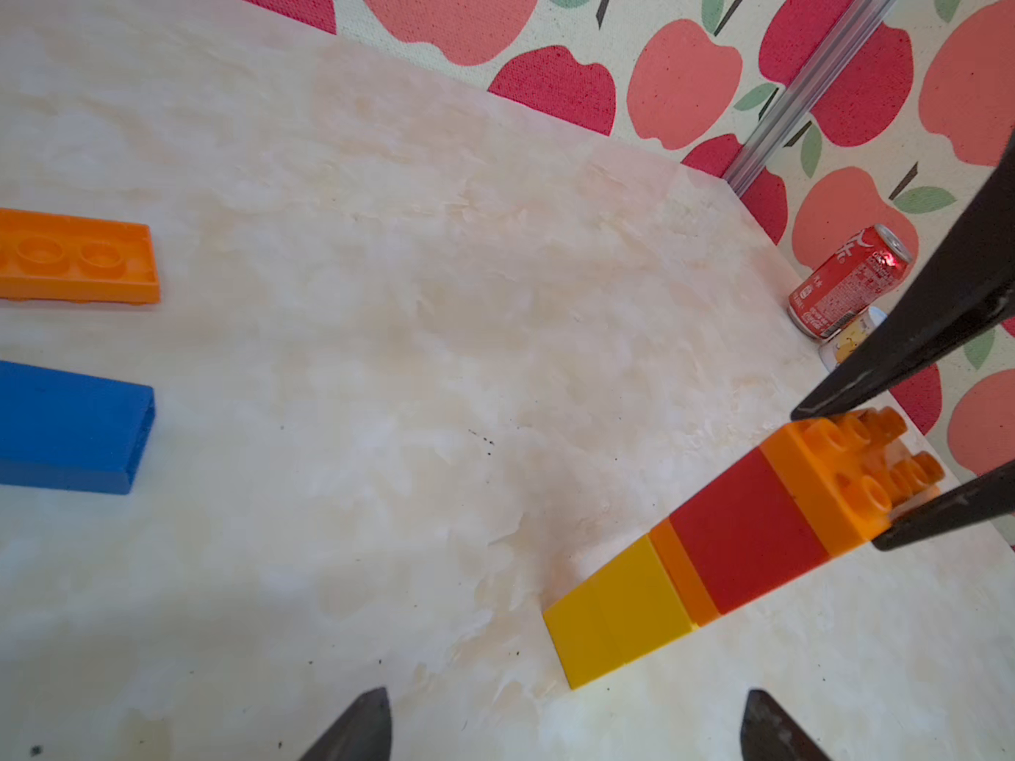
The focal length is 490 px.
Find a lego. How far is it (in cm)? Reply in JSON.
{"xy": [54, 430], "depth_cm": 14.9}
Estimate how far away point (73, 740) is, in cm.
12.8
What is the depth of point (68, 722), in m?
0.129
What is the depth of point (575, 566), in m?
0.238
